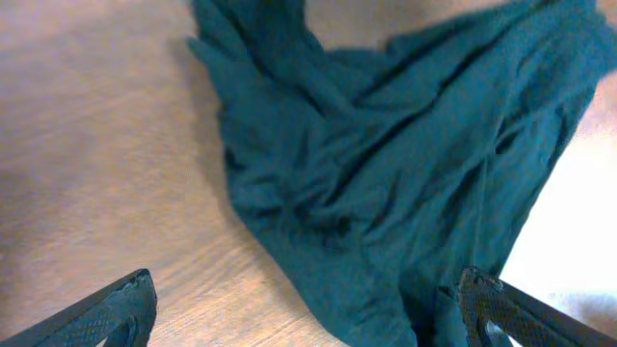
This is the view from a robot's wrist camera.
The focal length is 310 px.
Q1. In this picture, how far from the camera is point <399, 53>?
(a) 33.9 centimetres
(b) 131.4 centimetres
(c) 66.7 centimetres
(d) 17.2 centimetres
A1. a

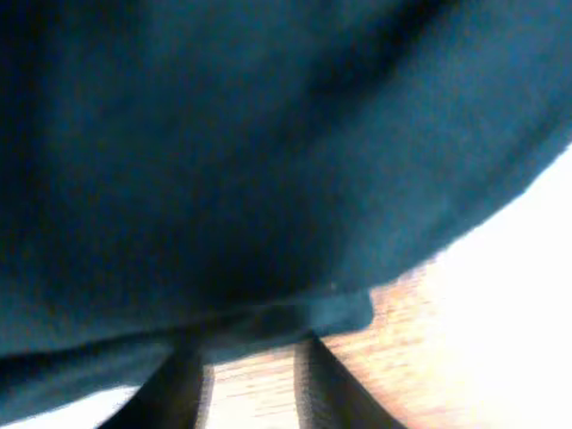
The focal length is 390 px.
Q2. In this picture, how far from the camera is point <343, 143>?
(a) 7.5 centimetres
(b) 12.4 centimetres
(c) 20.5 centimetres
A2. a

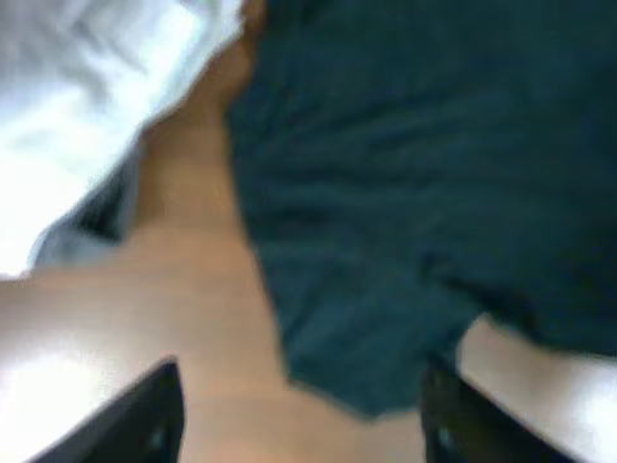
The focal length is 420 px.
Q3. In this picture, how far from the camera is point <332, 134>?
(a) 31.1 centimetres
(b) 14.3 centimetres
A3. a

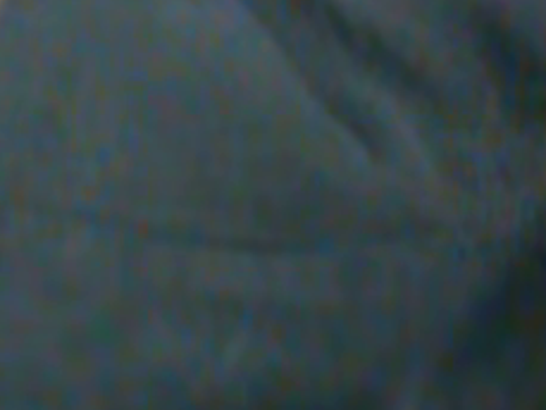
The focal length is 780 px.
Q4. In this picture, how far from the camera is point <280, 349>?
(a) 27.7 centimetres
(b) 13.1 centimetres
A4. b

